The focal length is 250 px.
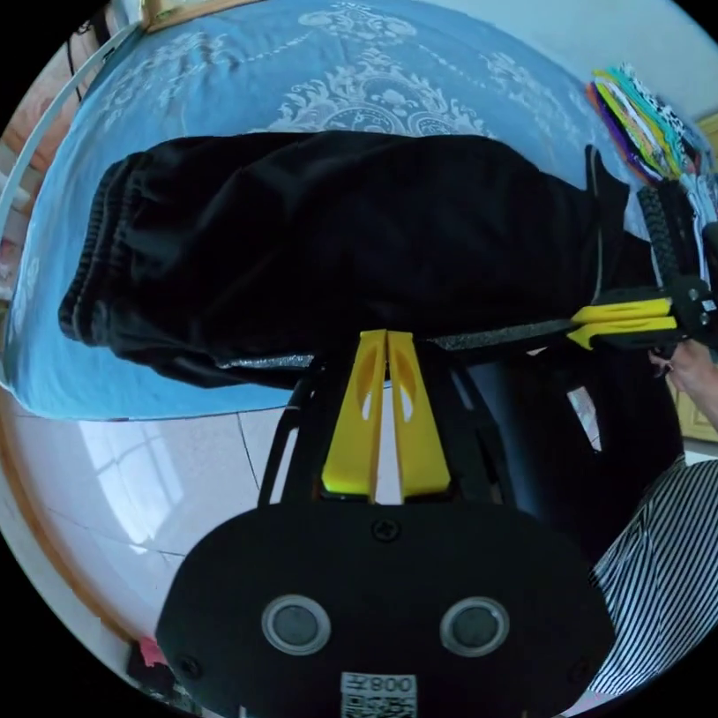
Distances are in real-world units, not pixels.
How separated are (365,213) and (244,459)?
1139mm

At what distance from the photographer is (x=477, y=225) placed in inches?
10.81

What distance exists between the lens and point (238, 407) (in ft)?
0.971

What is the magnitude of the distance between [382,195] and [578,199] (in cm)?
43.1

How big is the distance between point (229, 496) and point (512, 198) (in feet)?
4.760

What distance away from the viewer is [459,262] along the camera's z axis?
0.908 feet

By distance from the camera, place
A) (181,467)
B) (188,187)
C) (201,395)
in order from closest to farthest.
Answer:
(188,187)
(201,395)
(181,467)

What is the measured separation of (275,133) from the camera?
0.720ft

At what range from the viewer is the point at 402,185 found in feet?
0.827

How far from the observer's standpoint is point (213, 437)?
100.9 centimetres

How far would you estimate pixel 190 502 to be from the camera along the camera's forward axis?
100.0 centimetres

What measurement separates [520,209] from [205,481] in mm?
1474

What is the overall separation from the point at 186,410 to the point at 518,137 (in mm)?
800

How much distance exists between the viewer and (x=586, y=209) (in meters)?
0.306

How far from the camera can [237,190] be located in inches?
8.33

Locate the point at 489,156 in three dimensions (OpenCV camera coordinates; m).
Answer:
(0.192, -0.307, 0.263)

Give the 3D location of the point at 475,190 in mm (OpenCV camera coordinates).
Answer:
(157, -233, 268)

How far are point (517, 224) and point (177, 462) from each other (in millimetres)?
1506

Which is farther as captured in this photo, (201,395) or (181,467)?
(181,467)

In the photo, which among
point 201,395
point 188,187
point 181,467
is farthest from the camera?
point 181,467

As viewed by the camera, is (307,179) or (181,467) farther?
(181,467)

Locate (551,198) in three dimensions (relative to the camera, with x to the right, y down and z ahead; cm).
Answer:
(33.6, -28.4, 29.4)

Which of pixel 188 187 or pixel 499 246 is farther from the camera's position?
pixel 499 246
